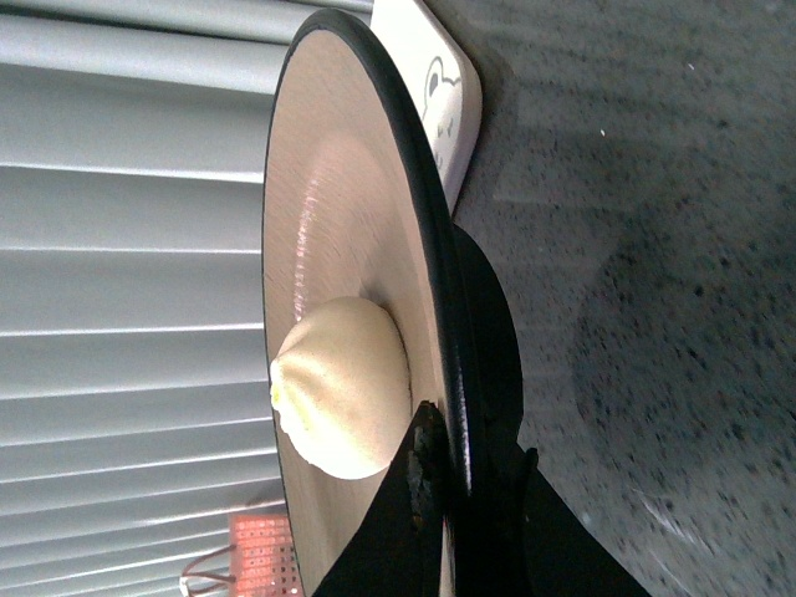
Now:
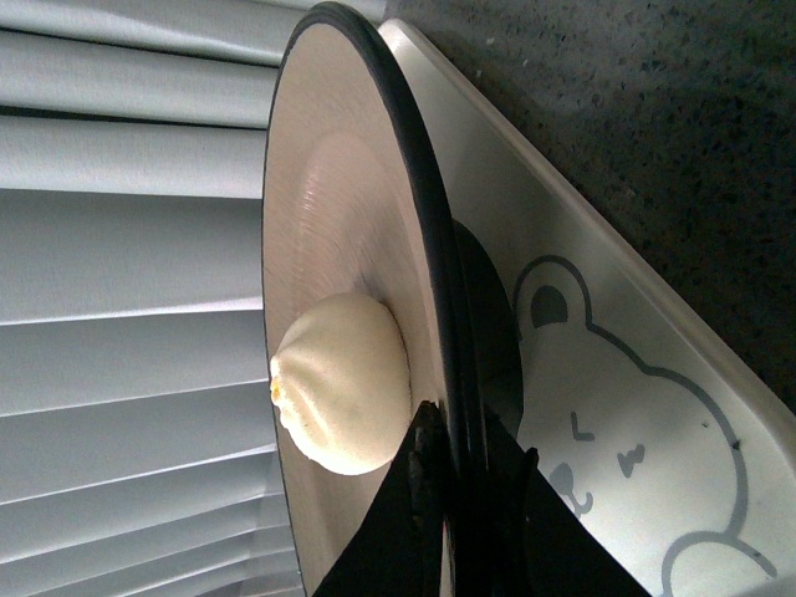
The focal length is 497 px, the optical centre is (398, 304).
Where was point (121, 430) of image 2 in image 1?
[219, 286]
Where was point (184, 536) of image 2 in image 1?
[256, 406]
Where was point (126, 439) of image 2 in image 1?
[221, 293]
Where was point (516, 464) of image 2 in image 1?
on the gripper
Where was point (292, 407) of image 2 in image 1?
moved
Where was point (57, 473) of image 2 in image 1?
[176, 312]
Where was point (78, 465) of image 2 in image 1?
[190, 309]
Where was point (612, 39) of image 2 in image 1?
out of view
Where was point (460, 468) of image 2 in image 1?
on the gripper
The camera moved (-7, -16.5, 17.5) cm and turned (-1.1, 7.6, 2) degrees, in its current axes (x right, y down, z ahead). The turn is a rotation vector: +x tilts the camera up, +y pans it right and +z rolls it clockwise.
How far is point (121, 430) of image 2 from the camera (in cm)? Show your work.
Match in image 1: (219, 286)
Lens distortion: small
Corrected for the turn = (219, 286) rotated by (1.1, -7.6, -2) degrees = (139, 283)
Disparity in y = 283 - 430 = -147 px
Pixels from centre = 283 - 304 = -21 px
Depth = (focal length * move down - pixels from centre * move ahead) / disparity = (497 * (-16.5) - (-21) * 17.5) / (-147) = (-8200.5 - (-367.5)) / (-147) = -7833 / (-147) = 53.3 cm
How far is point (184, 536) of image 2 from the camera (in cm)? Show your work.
Match in image 1: (256, 406)
Lens distortion: small
Corrected for the turn = (256, 406) rotated by (1.1, -7.6, -2) degrees = (186, 407)
Disparity in y = 407 - 536 = -129 px
Pixels from centre = 407 - 304 = 103 px
Depth = (focal length * move down - pixels from centre * move ahead) / disparity = (497 * (-16.5) - 103 * 17.5) / (-129) = (-8200.5 - 1802.5) / (-129) = -10003 / (-129) = 77.5 cm
